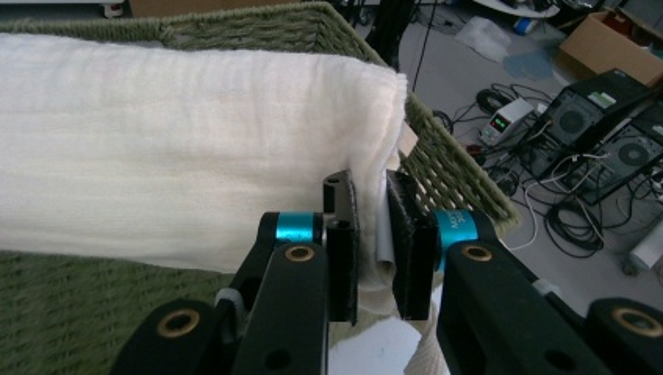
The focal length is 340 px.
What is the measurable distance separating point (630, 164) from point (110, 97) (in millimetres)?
1591

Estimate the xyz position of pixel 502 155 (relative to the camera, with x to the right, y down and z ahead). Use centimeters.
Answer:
(71.8, -13.2, 141.8)

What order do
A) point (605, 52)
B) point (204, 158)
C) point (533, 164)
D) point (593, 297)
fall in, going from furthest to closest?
point (605, 52)
point (533, 164)
point (593, 297)
point (204, 158)

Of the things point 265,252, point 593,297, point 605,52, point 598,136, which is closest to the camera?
point 265,252

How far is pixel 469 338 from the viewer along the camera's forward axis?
0.063 meters

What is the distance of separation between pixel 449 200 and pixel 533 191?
1349 mm

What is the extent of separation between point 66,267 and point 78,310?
0.034m

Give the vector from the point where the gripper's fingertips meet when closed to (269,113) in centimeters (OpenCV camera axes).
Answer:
(-3.2, -3.5, 1.8)

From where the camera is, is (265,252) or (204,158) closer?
(265,252)

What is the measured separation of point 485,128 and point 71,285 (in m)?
1.497

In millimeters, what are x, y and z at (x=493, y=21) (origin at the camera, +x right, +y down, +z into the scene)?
(1105, -1132, 2300)

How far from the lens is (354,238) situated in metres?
0.076

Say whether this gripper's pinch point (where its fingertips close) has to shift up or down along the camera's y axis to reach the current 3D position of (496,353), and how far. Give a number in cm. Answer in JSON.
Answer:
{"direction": "down", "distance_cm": 1.8}

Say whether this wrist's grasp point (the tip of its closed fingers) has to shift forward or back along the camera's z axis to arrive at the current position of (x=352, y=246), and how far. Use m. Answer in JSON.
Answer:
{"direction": "back", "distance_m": 0.036}

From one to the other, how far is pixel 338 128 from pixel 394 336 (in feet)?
0.661

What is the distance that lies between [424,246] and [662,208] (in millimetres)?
1974

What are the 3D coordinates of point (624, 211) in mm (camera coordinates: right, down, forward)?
(1226, 103, 1408)

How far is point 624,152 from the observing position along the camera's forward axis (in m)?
1.211

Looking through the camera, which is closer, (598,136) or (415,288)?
(415,288)

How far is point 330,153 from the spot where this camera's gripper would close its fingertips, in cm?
2.4

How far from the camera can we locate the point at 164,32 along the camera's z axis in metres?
0.262

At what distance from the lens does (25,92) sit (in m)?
0.131

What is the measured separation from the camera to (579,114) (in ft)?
3.946

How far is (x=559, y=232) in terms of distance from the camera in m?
1.263

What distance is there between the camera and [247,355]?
0.147 ft

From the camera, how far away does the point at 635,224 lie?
4.497 ft

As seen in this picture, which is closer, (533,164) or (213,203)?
(213,203)
